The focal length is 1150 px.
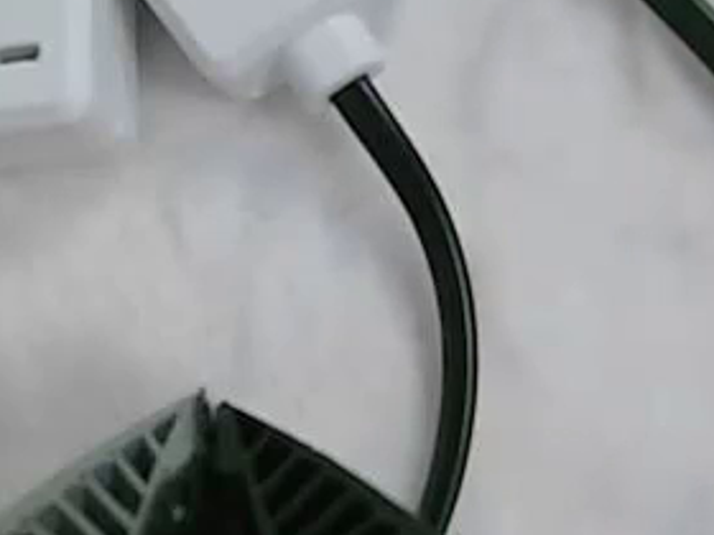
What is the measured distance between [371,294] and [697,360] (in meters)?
0.039

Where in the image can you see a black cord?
(444, 304)

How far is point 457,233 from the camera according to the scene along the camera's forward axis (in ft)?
0.461

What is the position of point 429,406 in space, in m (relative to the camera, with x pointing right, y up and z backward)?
(0.009, -0.017, -0.141)

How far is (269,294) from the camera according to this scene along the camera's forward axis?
146 mm

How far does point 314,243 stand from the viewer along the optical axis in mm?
146

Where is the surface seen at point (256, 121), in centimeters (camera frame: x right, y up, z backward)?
(-1.3, 1.9, -15.0)

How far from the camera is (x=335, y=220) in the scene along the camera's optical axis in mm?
146

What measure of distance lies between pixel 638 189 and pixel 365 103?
3.5 centimetres

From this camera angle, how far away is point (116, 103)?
0.464ft

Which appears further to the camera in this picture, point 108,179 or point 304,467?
point 108,179

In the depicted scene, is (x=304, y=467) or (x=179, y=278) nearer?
(x=304, y=467)

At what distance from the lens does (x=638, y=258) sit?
0.141 meters

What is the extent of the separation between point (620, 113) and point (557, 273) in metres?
0.022

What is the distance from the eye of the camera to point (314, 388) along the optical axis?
143 millimetres

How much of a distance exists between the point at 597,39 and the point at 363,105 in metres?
0.032

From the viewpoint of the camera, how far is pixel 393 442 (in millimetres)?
141
